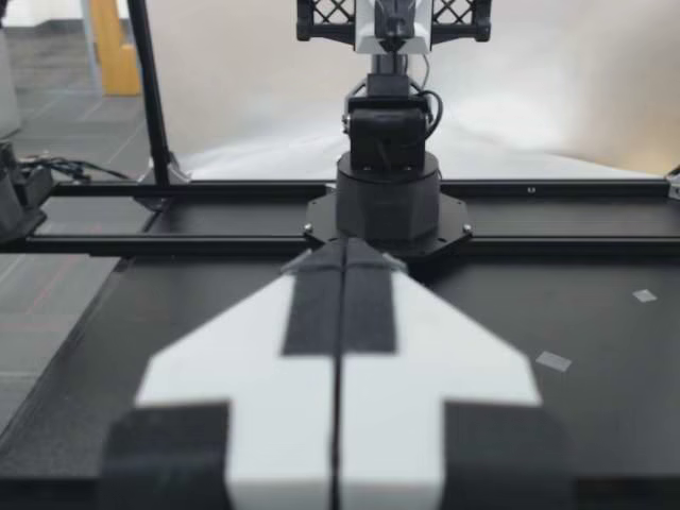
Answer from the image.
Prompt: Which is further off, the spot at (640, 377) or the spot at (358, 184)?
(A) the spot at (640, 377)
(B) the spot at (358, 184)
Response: (B) the spot at (358, 184)

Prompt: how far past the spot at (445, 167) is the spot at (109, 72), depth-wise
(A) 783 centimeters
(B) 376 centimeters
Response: (B) 376 centimeters

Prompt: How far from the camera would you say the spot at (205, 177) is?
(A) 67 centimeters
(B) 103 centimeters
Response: (B) 103 centimeters

